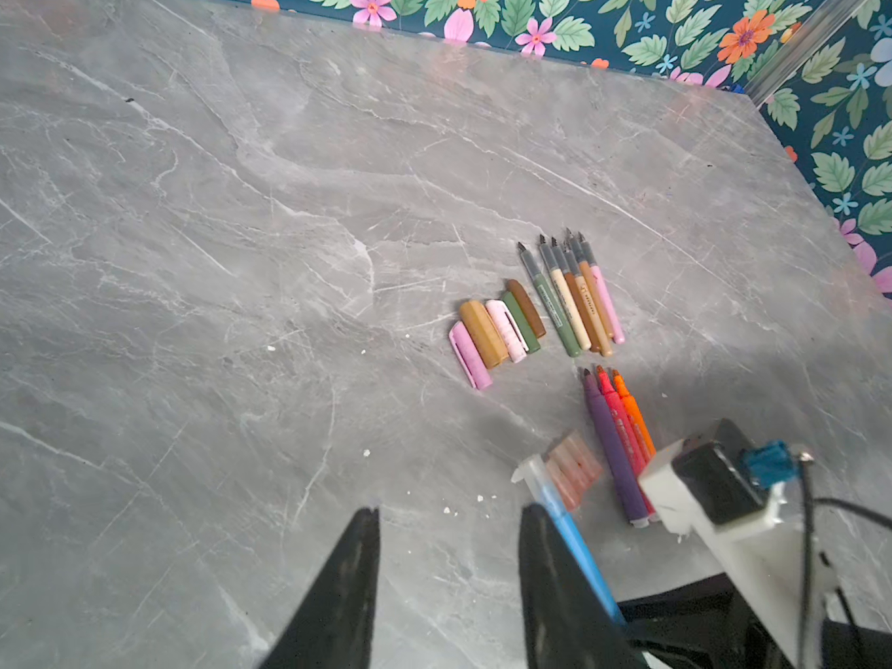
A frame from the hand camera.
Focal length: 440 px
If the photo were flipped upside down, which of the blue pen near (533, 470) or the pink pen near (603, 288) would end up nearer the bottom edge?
The pink pen
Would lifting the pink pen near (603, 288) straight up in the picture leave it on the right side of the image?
Yes
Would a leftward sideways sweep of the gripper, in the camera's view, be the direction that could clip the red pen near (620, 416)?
No
